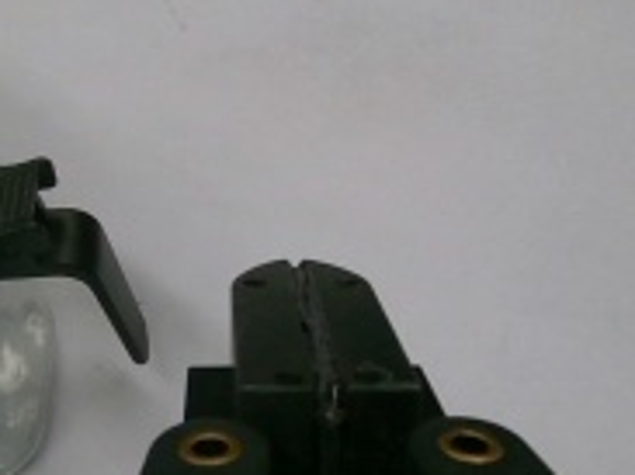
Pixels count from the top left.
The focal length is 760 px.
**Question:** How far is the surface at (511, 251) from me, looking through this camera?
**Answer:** I'd estimate 28.0cm.

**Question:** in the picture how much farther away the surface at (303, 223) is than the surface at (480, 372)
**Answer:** Around 3.8cm, I think.

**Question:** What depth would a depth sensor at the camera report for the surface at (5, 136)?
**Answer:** About 31.1cm from the camera.

